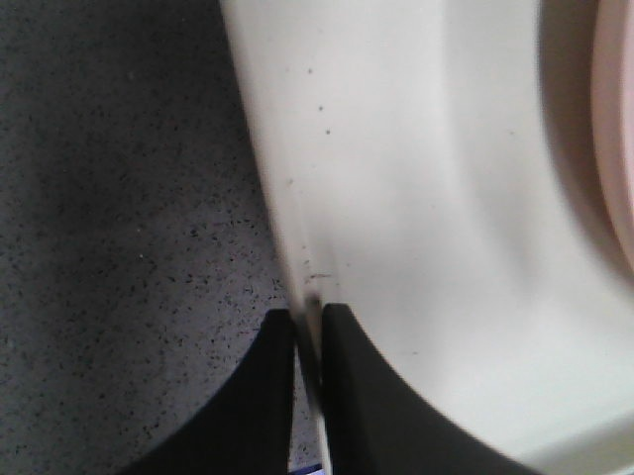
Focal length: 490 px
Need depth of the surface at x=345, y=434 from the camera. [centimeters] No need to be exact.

8 centimeters

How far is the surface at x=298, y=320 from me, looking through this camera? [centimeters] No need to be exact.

12 centimeters

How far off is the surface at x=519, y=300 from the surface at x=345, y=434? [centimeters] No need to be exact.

9 centimeters

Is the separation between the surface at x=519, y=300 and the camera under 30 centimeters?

Yes

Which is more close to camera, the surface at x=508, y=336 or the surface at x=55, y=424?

The surface at x=508, y=336

